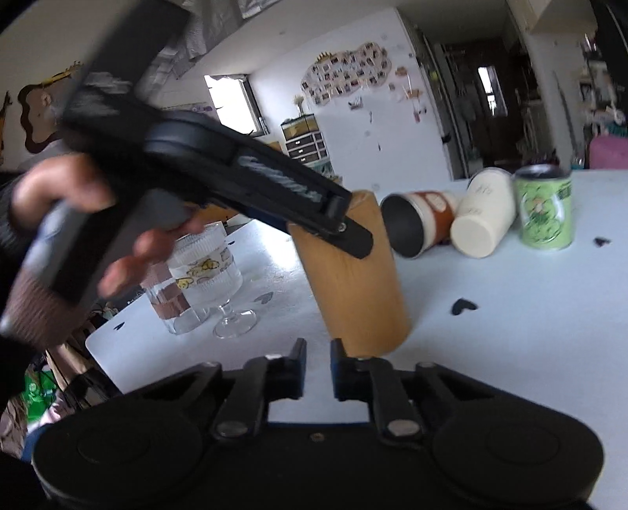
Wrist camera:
**Question:** Of the point at <362, 287> and the point at <104, 187>, which sits deeper in the scene?
**Answer:** The point at <362, 287>.

**Question:** What's the z-distance of the point at <184, 360> from the camera?
**Answer:** Approx. 30.5 centimetres.

**Question:** How far is it from the tumbler located at <173, 310> over to the point at <355, 411>?
**Answer:** Approx. 28.1 centimetres.

**Question:** Please report the distance between the lens and the point at <90, 207>.
**Answer:** Approx. 9.8 centimetres.

**Question:** Distance between the wooden cup located at <353, 283> and the point at <104, 187> please
**Answer:** Approx. 15.6 centimetres.

**Question:** I need the actual distance from the point at <425, 313> to the point at <362, 287>, not the on-screen one.
**Answer:** Approx. 9.0 centimetres.

**Question:** Would the wooden cup located at <353, 283> be farther from the viewpoint than the tumbler located at <173, 310>? Answer yes or no.
**Answer:** No.

**Question:** What distance is the point at <441, 143> from the camera at?
**Answer:** Approx. 215.9 centimetres.

